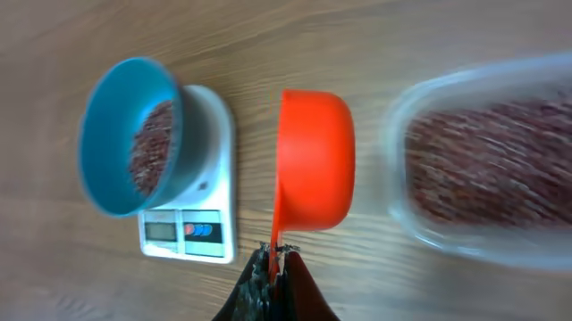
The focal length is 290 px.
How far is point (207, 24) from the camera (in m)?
0.407
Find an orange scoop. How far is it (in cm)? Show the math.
Pixel: (316, 139)
Opposite edges: (276, 185), (352, 190)
Apparent span = √((352 − 276)² + (190 − 185)²) = 76 px
Actual span ≈ 2.8 cm
Depth = focal length × actual span ÷ apparent span = 290 × 2.8 ÷ 76 = 10.7 cm
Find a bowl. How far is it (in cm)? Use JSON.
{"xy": [138, 85], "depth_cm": 34.3}
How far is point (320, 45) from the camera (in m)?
0.320
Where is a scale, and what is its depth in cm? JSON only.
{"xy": [188, 232], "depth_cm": 35.6}
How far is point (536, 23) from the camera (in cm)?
23.1
